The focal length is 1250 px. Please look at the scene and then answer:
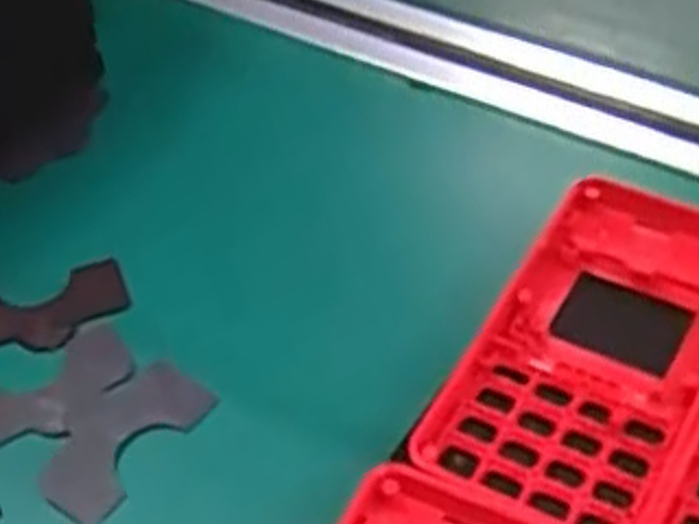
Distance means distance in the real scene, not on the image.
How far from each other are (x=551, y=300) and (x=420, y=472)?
0.081 metres

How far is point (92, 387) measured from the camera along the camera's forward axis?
37.3 cm

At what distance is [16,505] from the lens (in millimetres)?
346

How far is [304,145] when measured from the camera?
0.449m

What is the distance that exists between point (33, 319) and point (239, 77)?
0.121m

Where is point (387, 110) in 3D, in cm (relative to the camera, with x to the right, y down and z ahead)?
(1.4, -5.7, 46.6)

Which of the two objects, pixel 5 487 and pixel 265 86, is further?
pixel 265 86

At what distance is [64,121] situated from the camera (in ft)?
1.584

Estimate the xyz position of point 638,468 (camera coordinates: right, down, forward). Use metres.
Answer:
(0.077, 0.055, 0.338)

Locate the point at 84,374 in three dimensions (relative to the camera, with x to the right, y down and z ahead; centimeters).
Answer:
(-8.1, 3.4, 37.7)

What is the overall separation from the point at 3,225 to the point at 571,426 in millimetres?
197

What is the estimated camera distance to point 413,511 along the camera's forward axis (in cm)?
32.2

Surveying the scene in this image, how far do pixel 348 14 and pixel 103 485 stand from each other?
0.235 metres

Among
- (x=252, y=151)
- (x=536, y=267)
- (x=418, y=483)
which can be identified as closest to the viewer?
(x=418, y=483)

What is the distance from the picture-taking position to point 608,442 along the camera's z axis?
13.44 inches

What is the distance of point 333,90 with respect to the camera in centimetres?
46.1

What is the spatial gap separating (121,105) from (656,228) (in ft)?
0.662

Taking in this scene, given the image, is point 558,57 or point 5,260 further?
point 558,57

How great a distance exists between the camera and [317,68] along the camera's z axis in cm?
46.5

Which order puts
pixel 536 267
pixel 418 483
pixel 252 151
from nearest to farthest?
pixel 418 483, pixel 536 267, pixel 252 151

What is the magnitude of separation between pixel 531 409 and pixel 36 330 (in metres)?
0.156

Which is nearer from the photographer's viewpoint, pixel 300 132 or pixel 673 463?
pixel 673 463

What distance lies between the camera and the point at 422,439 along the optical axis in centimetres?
33.3
